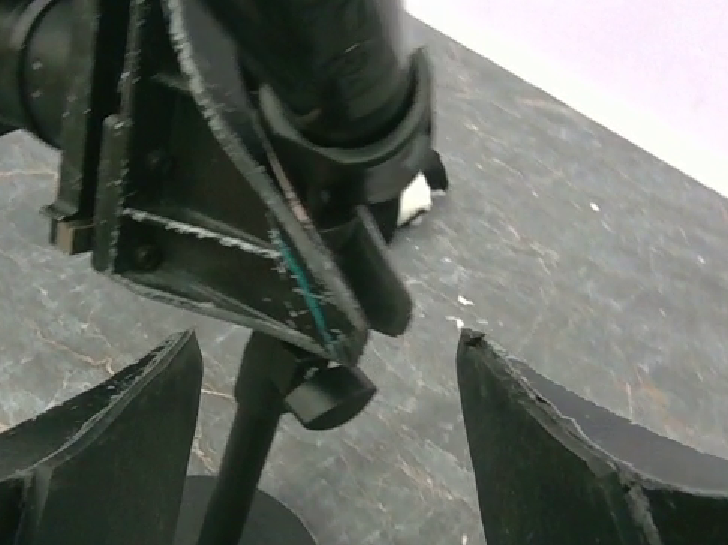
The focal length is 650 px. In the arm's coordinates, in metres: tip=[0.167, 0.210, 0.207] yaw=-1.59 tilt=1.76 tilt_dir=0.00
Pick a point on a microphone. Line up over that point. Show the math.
Microphone: at (333, 15)
Spot straight below the gripper: below the picture
Offset right in the picture ≈ -0.006 m
Offset up in the picture ≈ 0.014 m
Picture right, in the arm's axes = (cos(yaw), sin(yaw)) = (cos(-1.59), sin(-1.59)) = (-0.019, -1.000)
Picture up, in the arm's axes = (-sin(yaw), cos(yaw)) = (1.000, -0.019)
Move = offset right × picture right + offset up × picture up = -0.006 × (-0.019, -1.000) + 0.014 × (1.000, -0.019) = (0.014, 0.006) m
New position = tip + move = (0.167, 0.210) + (0.014, 0.006) = (0.181, 0.216) m
Distance to move = √(0.014² + 0.006²) = 0.015 m
Already lined up (within 0.02 m)? 0.015 < 0.02, so yes
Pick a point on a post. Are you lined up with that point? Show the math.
Post: at (244, 466)
Spot straight below the gripper: below the picture
Offset right in the picture ≈ -0.020 m
Offset up in the picture ≈ 0.031 m
Picture right, in the arm's axes = (cos(yaw), sin(yaw)) = (cos(-1.59), sin(-1.59)) = (-0.019, -1.000)
Picture up, in the arm's axes = (-sin(yaw), cos(yaw)) = (1.000, -0.019)
Move = offset right × picture right + offset up × picture up = -0.020 × (-0.019, -1.000) + 0.031 × (1.000, -0.019) = (0.031, 0.019) m
New position = tip + move = (0.167, 0.210) + (0.031, 0.019) = (0.198, 0.229) m
Distance to move = √(0.031² + 0.019²) = 0.036 m
Lined up (within 0.02 m)? 0.036 ≥ 0.02, so no
